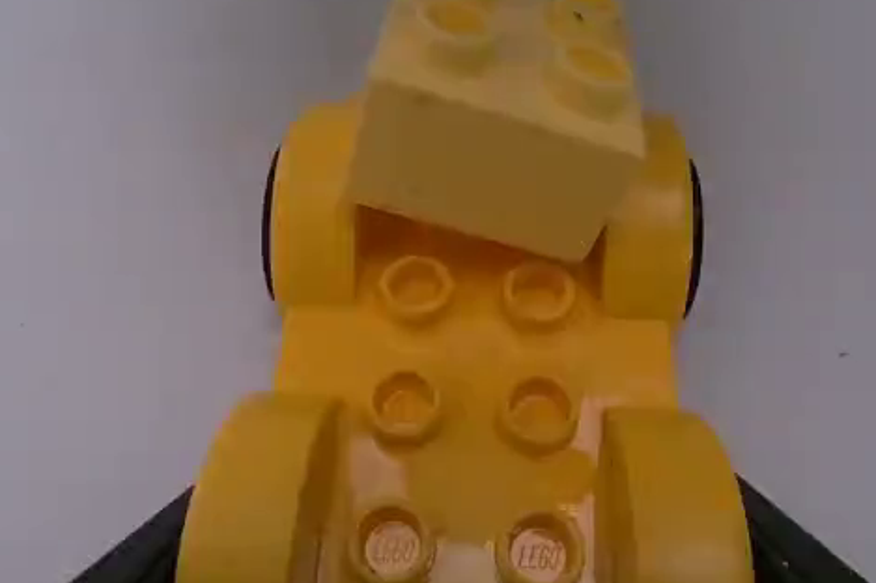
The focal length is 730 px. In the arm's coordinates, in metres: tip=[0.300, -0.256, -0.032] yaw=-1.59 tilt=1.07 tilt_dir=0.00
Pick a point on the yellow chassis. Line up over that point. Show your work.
Yellow chassis: at (475, 428)
Going straight down, the gripper lands at: (466, 512)
Offset right in the picture: about 0.002 m
Offset up in the picture: about 0.006 m
Picture right, in the arm's axes = (cos(yaw), sin(yaw)) = (cos(-1.59), sin(-1.59)) = (-0.019, -1.000)
Picture up, in the arm's axes = (-sin(yaw), cos(yaw)) = (1.000, -0.019)
Move = offset right * picture right + offset up * picture up = 0.002 * (-0.019, -1.000) + 0.006 * (1.000, -0.019) = (0.006, -0.002) m
Goal = tip + move = (0.300, -0.256) + (0.006, -0.002) = (0.306, -0.258) m
Length of the move = sqrt(0.006^2 + (-0.002)^2) = 0.006 m
Lined up to begin with (within 0.02 m)? 0.006 < 0.02, so yes
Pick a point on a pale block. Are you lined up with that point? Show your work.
Pale block: at (494, 167)
Going straight down, the gripper lands at: (466, 512)
Offset right in the picture: about 0.004 m
Offset up in the picture: about 0.030 m
Picture right, in the arm's axes = (cos(yaw), sin(yaw)) = (cos(-1.59), sin(-1.59)) = (-0.019, -1.000)
Picture up, in the arm's axes = (-sin(yaw), cos(yaw)) = (1.000, -0.019)
Move = offset right * picture right + offset up * picture up = 0.004 * (-0.019, -1.000) + 0.030 * (1.000, -0.019) = (0.030, -0.005) m
Goal = tip + move = (0.300, -0.256) + (0.030, -0.005) = (0.330, -0.261) m
Length of the move = sqrt(0.030^2 + (-0.005)^2) = 0.030 m
Lined up (within 0.02 m)? 0.030 >= 0.02, so no
